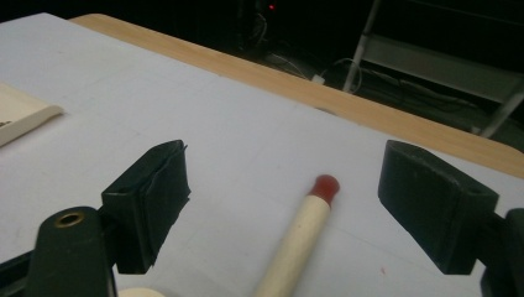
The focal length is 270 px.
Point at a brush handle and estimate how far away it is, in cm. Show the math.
Location: (299, 239)
Endpoints: (286, 232), (314, 247)
Size in the image = √((314 - 286)² + (247 - 232)²) = 32 px
True size ≈ 2.3 cm
Depth = focal length × true size / size in the image = 270 × 2.3 / 32 = 19.4 cm
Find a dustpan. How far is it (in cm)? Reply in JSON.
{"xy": [25, 120], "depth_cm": 25.9}
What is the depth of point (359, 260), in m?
0.20
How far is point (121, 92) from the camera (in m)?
0.33
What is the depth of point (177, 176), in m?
0.09
